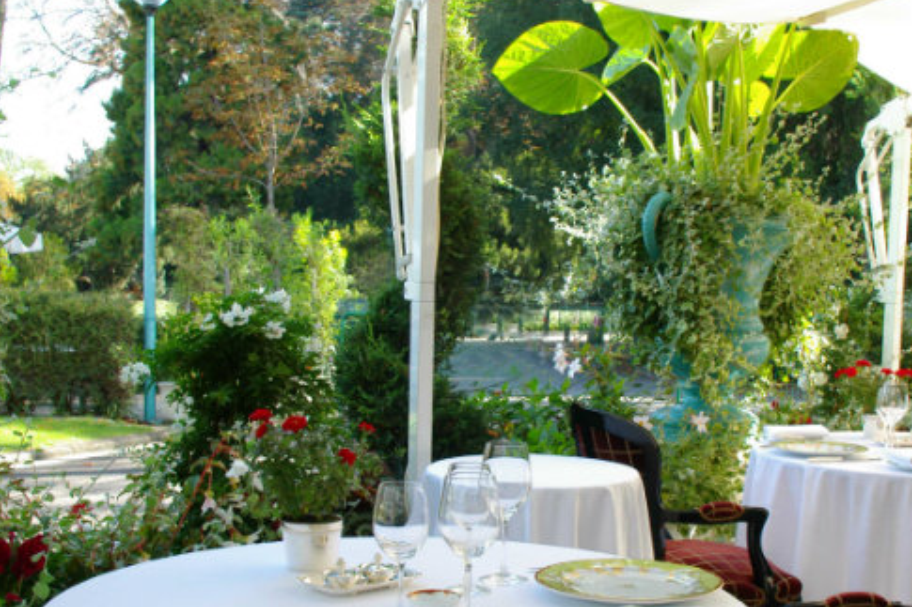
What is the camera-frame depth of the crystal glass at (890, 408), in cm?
385.9
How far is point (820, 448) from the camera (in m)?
3.81
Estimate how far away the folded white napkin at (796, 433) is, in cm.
407.8
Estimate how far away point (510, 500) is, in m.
1.91
